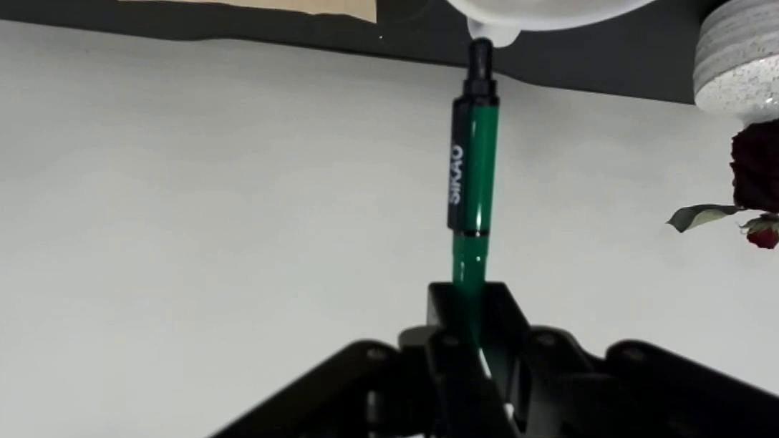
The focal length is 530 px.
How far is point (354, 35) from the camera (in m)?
0.366
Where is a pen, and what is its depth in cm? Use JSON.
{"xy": [473, 168], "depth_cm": 14.6}
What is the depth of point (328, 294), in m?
0.504
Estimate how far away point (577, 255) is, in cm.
52.3
